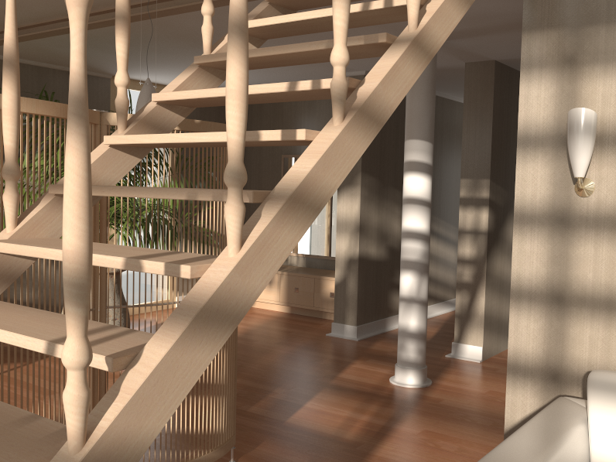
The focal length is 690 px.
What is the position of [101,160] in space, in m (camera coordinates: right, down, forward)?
(-0.71, -0.24, 2.36)

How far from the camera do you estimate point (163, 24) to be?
4486mm

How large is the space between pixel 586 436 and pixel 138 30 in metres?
3.77

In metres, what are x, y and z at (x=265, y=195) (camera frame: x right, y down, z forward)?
(-0.11, -0.09, 1.74)

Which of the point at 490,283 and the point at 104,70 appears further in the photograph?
the point at 104,70

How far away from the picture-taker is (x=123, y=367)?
4.61 ft

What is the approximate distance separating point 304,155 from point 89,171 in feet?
2.34

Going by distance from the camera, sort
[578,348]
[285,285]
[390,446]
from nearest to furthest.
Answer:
[578,348]
[390,446]
[285,285]

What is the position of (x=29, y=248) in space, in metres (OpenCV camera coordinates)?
(-0.77, 0.05, 1.91)

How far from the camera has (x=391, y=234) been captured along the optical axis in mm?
6631

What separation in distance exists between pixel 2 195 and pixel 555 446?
195 cm

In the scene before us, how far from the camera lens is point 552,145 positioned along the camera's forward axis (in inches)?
115

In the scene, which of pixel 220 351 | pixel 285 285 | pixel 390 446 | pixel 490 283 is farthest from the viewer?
pixel 285 285

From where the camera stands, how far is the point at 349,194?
621 centimetres

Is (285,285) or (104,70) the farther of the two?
(285,285)

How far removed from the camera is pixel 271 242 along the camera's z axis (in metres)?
1.66

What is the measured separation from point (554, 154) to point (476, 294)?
2767 millimetres

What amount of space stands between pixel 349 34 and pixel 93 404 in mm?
2968

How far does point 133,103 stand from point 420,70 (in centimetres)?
527

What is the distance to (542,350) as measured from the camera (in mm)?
2968

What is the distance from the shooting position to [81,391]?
4.13 ft

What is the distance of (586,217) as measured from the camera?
9.30 feet
